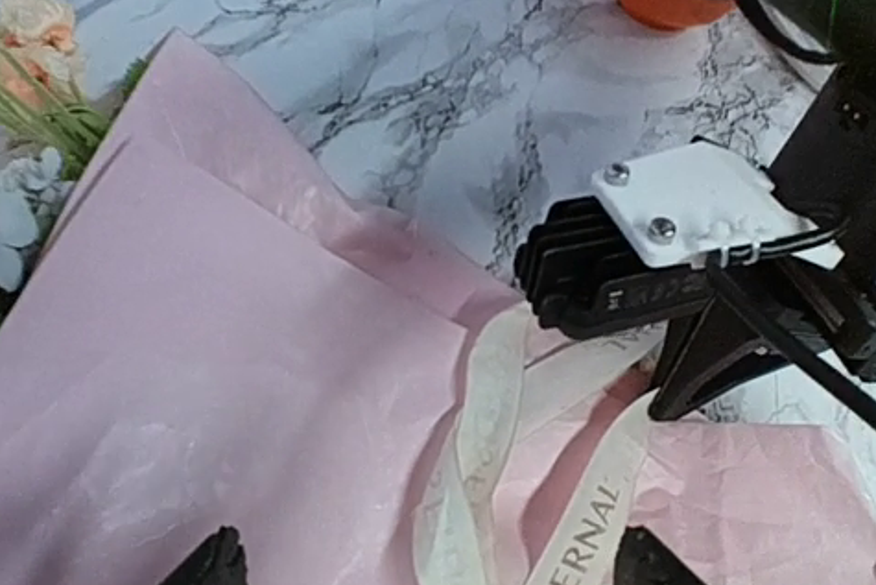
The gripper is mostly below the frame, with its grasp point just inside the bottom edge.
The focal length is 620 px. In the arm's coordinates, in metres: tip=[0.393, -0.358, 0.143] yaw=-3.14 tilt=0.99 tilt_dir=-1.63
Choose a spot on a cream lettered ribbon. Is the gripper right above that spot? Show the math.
Cream lettered ribbon: pixel (454, 515)
Where the gripper would land: (402, 577)
Offset right in the image: about 0.017 m
Offset up in the image: about 0.021 m
Image right, in the arm's axes = (cos(yaw), sin(yaw)) = (cos(-3.14), sin(-3.14)) = (-1.000, -0.002)
Image up, in the arm's axes = (-sin(yaw), cos(yaw)) = (0.002, -1.000)
Move = offset right * image right + offset up * image up = 0.017 * (-1.000, -0.002) + 0.021 * (0.002, -1.000) = (-0.017, -0.021) m
Target = tip + move = (0.393, -0.358) + (-0.017, -0.021) = (0.376, -0.379) m
Distance to move = sqrt((-0.017)^2 + (-0.021)^2) = 0.027 m
Lined up (within 0.02 m)? 0.027 >= 0.02, so no
